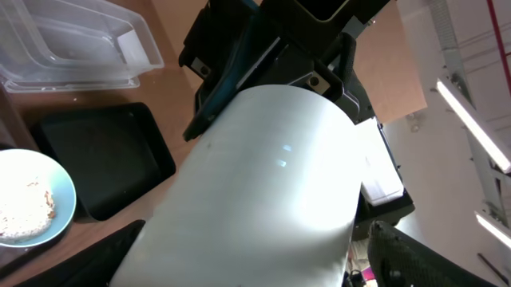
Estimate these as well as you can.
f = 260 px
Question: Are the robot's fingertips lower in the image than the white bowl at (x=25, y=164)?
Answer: Yes.

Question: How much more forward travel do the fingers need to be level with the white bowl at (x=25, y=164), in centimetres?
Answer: Roughly 22.4 centimetres ahead of the tips.

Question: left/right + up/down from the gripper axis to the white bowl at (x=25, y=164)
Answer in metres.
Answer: It's 0.310 metres to the left and 0.103 metres down.

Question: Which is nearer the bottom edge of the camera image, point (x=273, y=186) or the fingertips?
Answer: The fingertips are nearer the bottom of the camera image than point (x=273, y=186).

